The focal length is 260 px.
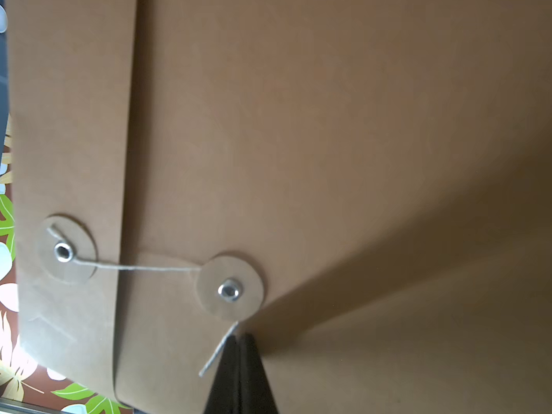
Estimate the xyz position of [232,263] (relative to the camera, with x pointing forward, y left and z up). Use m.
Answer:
(0.085, 0.015, -0.017)

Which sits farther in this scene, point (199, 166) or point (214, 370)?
point (214, 370)

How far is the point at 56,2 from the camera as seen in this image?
0.195 feet

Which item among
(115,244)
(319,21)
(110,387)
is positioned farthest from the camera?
(110,387)

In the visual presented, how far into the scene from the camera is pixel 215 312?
0.298ft

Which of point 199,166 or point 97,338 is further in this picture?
point 97,338

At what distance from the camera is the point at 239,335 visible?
94 mm

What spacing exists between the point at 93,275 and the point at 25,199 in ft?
0.114

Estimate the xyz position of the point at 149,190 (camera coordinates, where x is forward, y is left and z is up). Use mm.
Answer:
(79, 41, 5)

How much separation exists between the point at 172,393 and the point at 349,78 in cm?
12.4

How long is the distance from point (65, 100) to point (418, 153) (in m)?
0.098

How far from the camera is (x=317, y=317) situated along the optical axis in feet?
0.299

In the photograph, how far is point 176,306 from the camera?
9.1cm

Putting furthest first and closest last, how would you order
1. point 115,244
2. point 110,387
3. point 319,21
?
point 110,387, point 115,244, point 319,21

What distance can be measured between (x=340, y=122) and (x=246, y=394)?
0.224 ft

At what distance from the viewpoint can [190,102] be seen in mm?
68

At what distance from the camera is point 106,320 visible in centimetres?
9.5

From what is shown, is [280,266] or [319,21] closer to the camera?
[319,21]

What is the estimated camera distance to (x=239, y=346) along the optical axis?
8.6 centimetres

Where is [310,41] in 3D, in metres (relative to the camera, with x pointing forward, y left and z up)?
(0.063, -0.008, 0.036)

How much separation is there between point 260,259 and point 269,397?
3.4 cm

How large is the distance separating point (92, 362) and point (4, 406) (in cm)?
85.6

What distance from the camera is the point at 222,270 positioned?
0.086 metres
